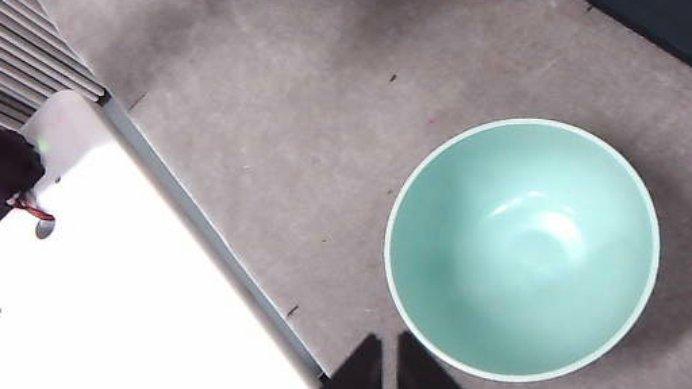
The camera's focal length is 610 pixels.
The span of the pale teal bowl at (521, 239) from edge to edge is 4.8 in.
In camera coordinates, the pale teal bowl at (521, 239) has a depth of 12.7 in.
